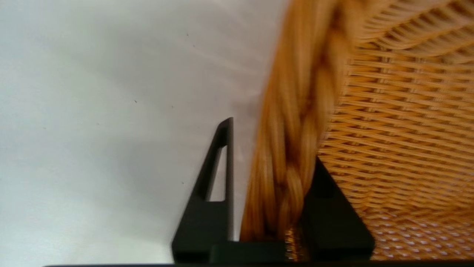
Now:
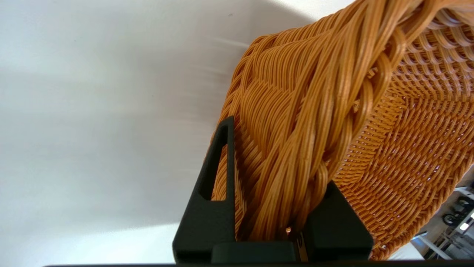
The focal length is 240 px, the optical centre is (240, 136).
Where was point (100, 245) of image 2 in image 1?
out of view
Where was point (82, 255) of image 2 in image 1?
out of view
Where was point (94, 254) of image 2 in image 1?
out of view
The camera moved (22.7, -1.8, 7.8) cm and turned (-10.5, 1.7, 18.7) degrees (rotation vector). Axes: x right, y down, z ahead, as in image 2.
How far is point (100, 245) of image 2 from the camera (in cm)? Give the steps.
Match in image 1: out of view, so can't triangulate
Depth by eye: about 21.1 cm
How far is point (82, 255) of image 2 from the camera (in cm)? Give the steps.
Match in image 1: out of view, so can't triangulate
Depth by eye: about 20.7 cm
